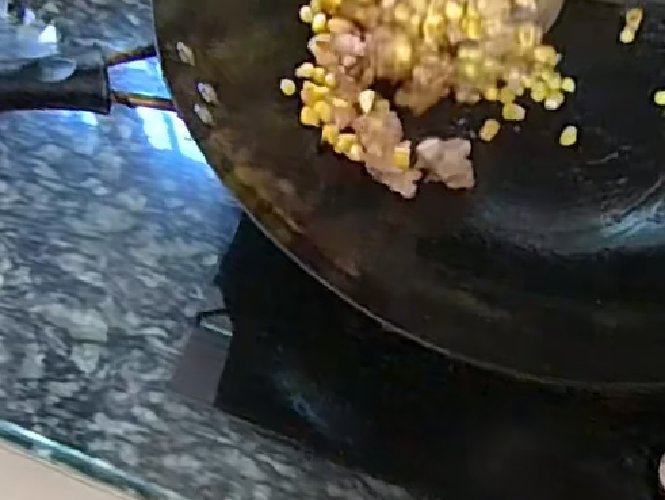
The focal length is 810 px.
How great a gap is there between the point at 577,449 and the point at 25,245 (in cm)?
39.2

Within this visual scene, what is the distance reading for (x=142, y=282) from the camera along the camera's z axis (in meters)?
0.546

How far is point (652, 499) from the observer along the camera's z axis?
0.515 m

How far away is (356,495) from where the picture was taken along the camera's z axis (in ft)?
1.665

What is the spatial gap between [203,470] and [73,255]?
0.174 meters

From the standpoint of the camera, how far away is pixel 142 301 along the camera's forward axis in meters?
0.542

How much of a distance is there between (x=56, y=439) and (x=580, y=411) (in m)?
0.334

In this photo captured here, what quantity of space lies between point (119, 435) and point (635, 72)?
39.9cm

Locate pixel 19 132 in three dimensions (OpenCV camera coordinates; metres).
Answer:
(-0.235, -0.088, 0.586)

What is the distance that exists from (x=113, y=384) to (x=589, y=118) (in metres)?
0.349

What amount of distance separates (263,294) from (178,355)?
70 millimetres

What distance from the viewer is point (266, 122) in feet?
1.624

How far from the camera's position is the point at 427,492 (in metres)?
0.510

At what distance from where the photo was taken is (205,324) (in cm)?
53.6

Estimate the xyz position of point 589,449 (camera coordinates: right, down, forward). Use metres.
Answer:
(0.159, 0.124, 0.525)

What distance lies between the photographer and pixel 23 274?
0.549m

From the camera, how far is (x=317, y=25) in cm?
49.7

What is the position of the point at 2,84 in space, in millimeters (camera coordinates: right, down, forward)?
(-145, -72, 341)
